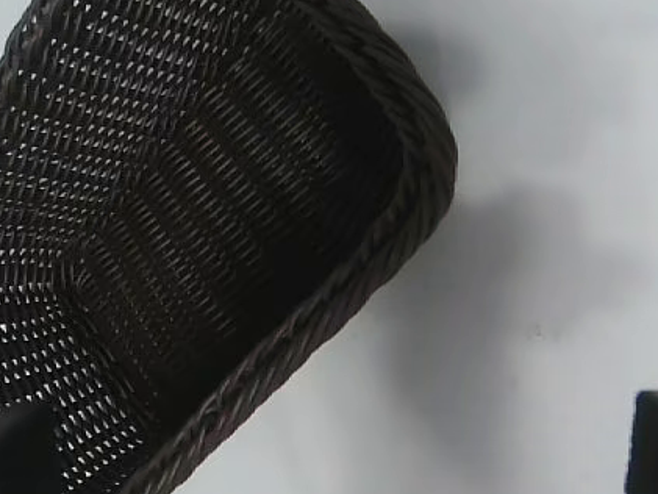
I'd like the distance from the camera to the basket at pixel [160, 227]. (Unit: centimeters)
The basket at pixel [160, 227] lies at roughly 41.3 centimeters from the camera.

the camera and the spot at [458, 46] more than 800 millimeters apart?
nope

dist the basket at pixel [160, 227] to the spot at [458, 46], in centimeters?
The vector from the basket at pixel [160, 227] to the spot at [458, 46] has a length of 17.4 centimeters.

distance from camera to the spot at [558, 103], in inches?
From the viewpoint of this photo, the spot at [558, 103] is 13.2 inches away.

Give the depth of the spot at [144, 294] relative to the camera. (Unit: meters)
The camera sees the spot at [144, 294] at a depth of 0.416 meters.

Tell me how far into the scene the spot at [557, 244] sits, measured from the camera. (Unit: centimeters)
Relative to the camera, the spot at [557, 244] sits at a depth of 33.1 centimeters.

